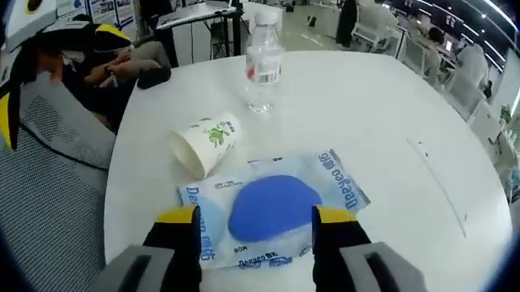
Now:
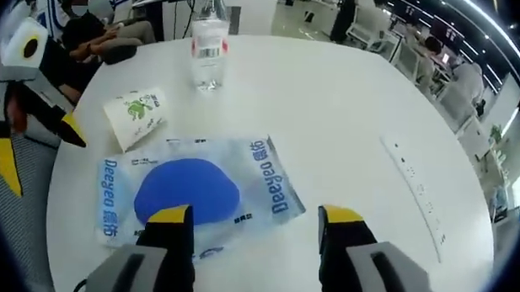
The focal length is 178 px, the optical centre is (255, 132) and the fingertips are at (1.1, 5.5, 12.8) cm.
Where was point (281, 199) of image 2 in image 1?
[352, 197]
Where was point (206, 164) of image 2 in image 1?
[289, 179]
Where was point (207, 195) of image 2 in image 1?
[294, 205]
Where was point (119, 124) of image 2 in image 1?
[202, 152]
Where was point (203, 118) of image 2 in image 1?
[267, 137]
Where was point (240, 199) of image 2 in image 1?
[322, 202]
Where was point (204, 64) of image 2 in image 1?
[262, 88]
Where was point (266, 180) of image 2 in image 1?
[339, 184]
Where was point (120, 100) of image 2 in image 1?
[197, 128]
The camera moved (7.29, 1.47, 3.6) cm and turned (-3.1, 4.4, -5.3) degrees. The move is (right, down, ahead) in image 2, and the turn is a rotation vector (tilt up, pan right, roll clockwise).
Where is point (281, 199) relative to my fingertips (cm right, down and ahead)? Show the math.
Same point in image 1: (352, 197)
Lens distortion: too large to triangulate
Estimated depth ≈ 16.7 cm
Right of the camera ≈ 2.5 cm
Down from the camera ≈ 6.7 cm
Offset = (right, down, depth) - fingertips = (2.5, 6.7, 16.7) - (1.1, 5.5, 12.8) = (1.4, 1.2, 3.9) cm
Would the fingertips close on that exact spot? no
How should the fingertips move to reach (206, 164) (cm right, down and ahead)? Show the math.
Same point in image 1: (289, 179)
Lens distortion: small
Without the rotation = (289, 179) rotated by (3.1, -4.4, 5.3) degrees = (271, 171)
Shift in x = 271 - 206 = 65 px
Pixels from centre = 271 - 255 = 16 px
Depth = (focal length * move right - pixels from centre * move ahead) / shift = (178 * 7.29 - 16 * 3.6) / 65 = (1297.62 - 57.6) / 65 = 1240.02 / 65 = 19.1 cm
Right of the camera ≈ -5.5 cm
Down from the camera ≈ 3.6 cm
Offset = (right, down, depth) - fingertips = (-5.5, 3.6, 19.1) - (1.1, 5.5, 12.8) = (-6.6, -1.9, 6.3) cm
Would the fingertips close on that exact spot? no
